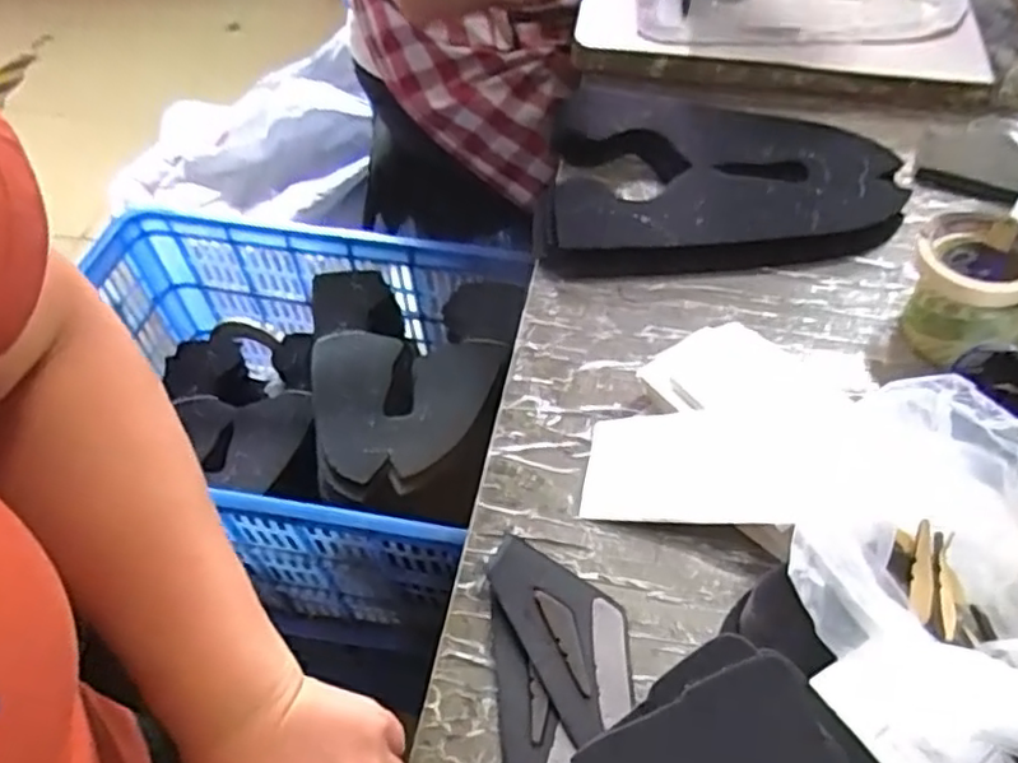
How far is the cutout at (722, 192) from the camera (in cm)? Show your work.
Opposite edges: (556, 170), (900, 225)
True span: about 32.7 cm
Span in pixels = sqrt((900 - 556)^2 + (225 - 170)^2) = 348 px
Focal length: about 780 px
Depth = focal length * true span / span in pixels = 780 * 32.7 / 348 = 73.3 cm
